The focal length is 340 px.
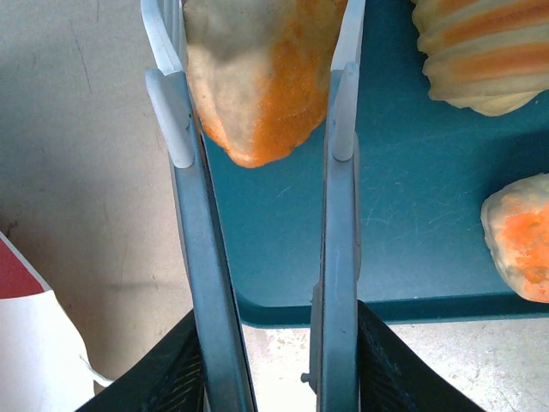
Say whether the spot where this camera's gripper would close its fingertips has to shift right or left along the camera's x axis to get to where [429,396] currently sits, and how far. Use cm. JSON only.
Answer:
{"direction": "right", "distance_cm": 2.3}

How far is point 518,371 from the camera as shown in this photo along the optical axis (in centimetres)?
18.8

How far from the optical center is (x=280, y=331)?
0.232m

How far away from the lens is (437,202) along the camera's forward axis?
0.192 meters

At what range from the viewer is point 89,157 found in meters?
0.277

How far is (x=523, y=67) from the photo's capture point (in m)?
0.146

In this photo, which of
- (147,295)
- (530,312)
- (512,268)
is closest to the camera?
(512,268)

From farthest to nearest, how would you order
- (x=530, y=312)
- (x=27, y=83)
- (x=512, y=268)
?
(x=27, y=83)
(x=530, y=312)
(x=512, y=268)

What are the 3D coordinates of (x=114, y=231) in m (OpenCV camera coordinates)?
(-0.131, 0.022, 0.273)

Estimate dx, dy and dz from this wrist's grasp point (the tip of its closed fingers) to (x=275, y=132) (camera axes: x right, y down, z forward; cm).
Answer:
(-0.1, -7.2, 8.8)

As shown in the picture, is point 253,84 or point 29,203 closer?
point 253,84

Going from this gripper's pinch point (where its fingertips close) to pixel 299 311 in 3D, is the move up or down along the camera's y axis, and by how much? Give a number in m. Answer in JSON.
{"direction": "down", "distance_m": 0.038}

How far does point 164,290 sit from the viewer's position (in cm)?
26.0

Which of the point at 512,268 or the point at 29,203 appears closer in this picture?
the point at 512,268

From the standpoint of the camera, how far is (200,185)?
8.4cm

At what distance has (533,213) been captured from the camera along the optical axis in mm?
142

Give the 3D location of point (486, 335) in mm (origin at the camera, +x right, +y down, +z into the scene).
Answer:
(122, 75, 192)

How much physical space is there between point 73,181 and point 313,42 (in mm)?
234

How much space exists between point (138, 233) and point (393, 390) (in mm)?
243

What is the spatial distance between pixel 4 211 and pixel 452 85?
1.243 feet

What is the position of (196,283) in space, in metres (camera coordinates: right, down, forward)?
(-0.018, 0.018, 0.077)

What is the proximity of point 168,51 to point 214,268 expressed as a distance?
6.9 cm

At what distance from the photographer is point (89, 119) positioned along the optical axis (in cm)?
27.5

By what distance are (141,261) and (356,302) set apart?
8.90 inches

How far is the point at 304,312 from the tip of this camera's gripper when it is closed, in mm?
132

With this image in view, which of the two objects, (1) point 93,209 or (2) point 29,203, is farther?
(2) point 29,203

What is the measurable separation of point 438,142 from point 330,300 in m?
0.149
